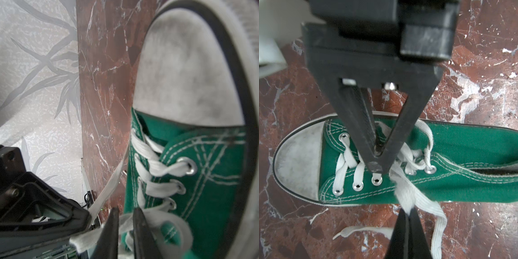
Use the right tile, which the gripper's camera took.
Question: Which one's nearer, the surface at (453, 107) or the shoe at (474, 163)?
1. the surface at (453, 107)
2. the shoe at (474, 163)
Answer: 2.

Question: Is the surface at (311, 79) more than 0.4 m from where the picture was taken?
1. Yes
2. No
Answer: 2.

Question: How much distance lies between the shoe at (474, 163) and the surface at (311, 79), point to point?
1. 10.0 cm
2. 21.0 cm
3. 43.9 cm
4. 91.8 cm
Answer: 2.

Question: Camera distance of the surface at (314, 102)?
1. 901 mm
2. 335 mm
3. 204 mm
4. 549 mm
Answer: 3.

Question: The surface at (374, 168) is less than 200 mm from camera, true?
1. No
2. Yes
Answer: 2.

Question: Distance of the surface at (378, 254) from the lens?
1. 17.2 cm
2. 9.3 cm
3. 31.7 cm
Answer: 1.

